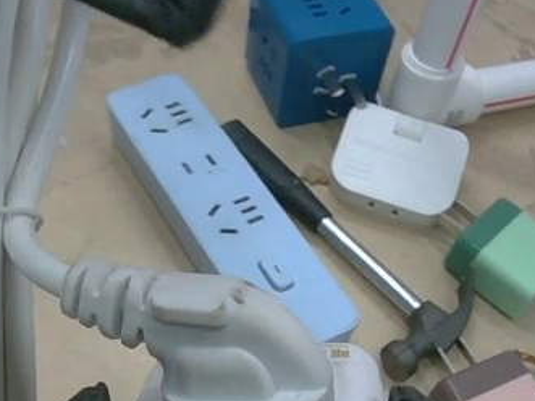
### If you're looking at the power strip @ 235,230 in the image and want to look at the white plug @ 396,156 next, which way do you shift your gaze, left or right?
right

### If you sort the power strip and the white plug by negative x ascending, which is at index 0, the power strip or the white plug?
the white plug

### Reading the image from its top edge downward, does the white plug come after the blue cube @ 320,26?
yes

